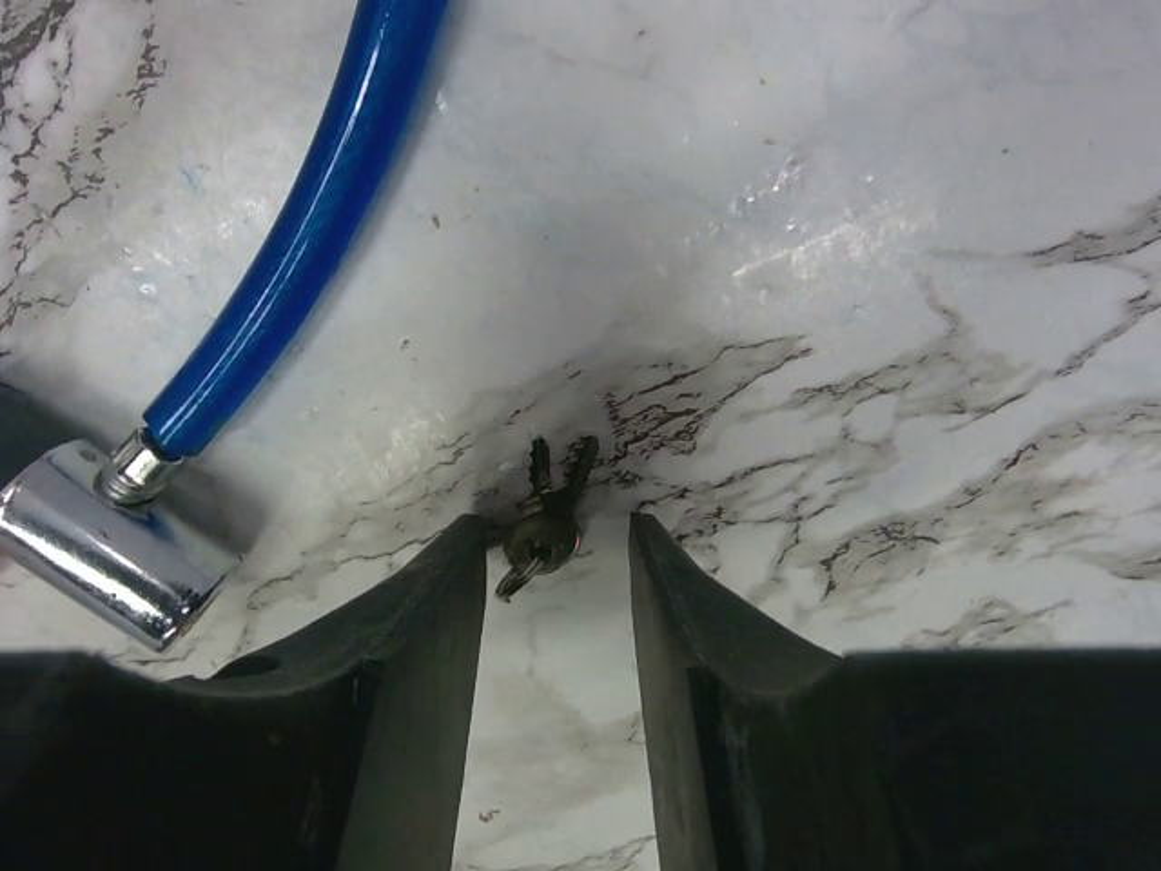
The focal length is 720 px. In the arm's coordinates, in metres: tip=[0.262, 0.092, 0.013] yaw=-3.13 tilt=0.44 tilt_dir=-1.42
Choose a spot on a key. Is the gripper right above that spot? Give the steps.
Key: pixel (541, 543)
Going straight down, the gripper lands at: (556, 533)
Error right in the image ≈ -0.003 m
Error up in the image ≈ -0.002 m
Image right, in the arm's axes = (cos(yaw), sin(yaw)) = (cos(-3.13), sin(-3.13)) = (-1.000, -0.012)
Image up, in the arm's axes = (-sin(yaw), cos(yaw)) = (0.012, -1.000)
Move = error right * image right + error up * image up = -0.003 * (-1.000, -0.012) + (-0.002) * (0.012, -1.000) = (0.003, 0.002) m
Target = tip + move = (0.262, 0.092) + (0.003, 0.002) = (0.265, 0.094) m
Length of the move = sqrt(0.003^2 + 0.002^2) = 0.004 m
Lined up (within 0.02 m)? 0.004 < 0.02, so yes
